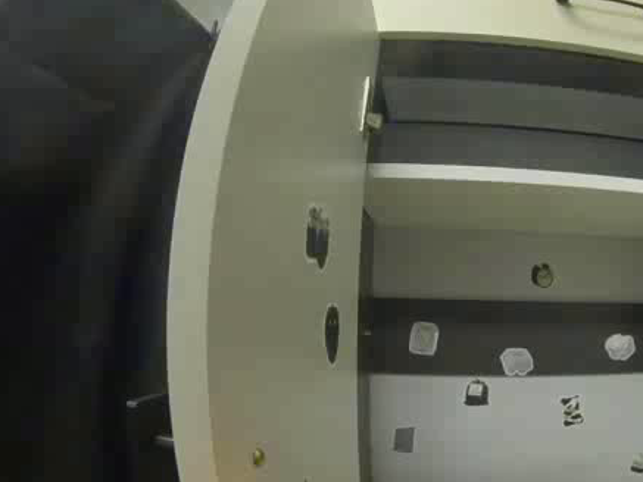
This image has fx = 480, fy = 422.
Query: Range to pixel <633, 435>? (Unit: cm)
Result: That's 51.3 centimetres.
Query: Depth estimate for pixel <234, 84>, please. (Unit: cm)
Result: Around 14.1 centimetres.
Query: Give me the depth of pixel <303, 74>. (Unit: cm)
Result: Close to 20.6 centimetres.
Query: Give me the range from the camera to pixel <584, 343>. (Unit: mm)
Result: Its depth is about 562 millimetres.
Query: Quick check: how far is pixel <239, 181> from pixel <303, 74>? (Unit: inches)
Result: Roughly 3.4 inches.
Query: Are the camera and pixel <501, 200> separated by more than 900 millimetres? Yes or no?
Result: no
